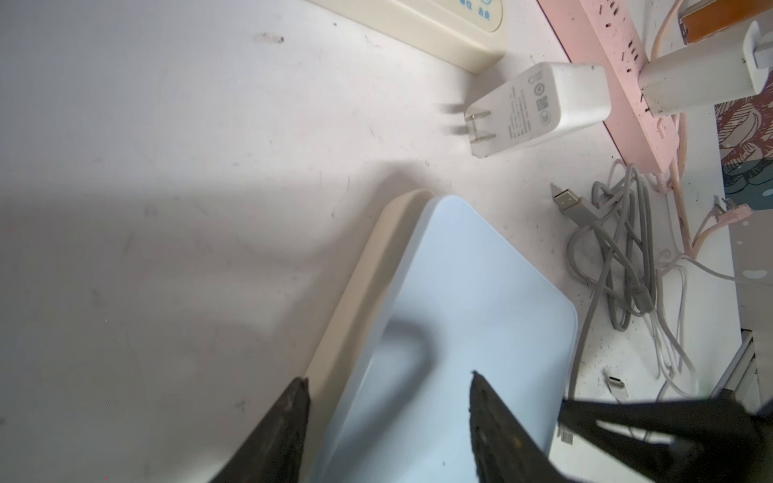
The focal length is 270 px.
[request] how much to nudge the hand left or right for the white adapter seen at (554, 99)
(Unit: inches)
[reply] right by 3
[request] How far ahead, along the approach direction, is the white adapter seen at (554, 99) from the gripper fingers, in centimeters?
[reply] 8
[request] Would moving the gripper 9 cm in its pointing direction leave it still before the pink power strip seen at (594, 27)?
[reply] yes
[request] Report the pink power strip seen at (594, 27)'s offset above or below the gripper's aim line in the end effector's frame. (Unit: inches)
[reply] up by 5
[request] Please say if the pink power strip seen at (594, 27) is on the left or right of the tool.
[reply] right
